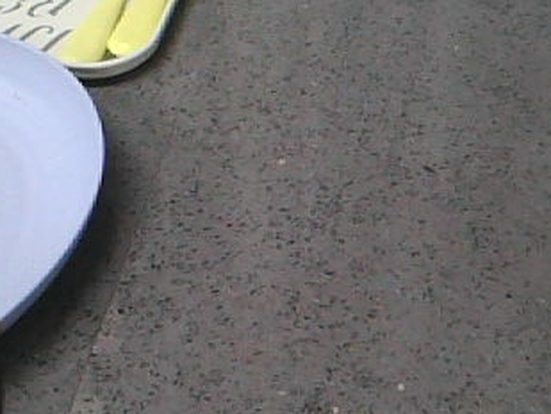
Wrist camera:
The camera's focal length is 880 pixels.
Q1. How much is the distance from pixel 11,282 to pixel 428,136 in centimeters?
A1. Straight line: 20.1 centimetres.

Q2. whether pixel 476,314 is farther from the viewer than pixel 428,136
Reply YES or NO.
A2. NO.

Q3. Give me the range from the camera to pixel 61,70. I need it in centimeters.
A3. About 40.2 centimetres.

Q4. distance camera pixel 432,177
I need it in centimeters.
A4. It's about 40.0 centimetres away.

